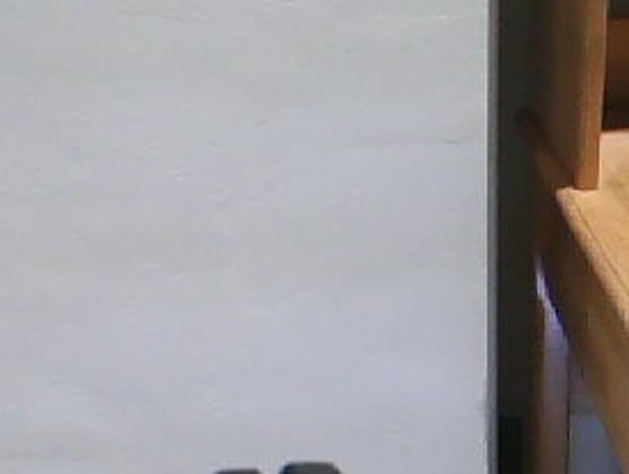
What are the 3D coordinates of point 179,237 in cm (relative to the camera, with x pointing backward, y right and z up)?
(-84.9, -10.1, 0.0)

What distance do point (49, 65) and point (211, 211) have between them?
0.157 m

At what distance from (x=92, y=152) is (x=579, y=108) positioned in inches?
13.86

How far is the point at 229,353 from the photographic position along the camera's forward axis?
34.85 inches

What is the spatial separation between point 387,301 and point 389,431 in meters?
0.115

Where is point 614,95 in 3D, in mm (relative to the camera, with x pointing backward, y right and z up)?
(-1028, 266, 126)

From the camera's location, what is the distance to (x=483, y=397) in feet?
2.935

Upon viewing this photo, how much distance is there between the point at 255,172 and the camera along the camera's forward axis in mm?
829

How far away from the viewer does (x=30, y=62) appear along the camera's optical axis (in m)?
0.802

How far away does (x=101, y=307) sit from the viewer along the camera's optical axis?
872 mm

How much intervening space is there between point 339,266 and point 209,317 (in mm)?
109

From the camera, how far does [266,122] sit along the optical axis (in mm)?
816

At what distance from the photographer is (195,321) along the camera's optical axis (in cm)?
87.5

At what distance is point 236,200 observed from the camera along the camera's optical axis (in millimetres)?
837

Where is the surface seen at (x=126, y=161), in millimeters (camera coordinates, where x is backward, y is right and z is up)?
(-828, -137, 55)

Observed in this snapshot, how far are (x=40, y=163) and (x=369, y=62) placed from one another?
0.251 m

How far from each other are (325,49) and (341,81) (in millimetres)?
25

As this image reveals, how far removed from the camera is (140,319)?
2.874ft
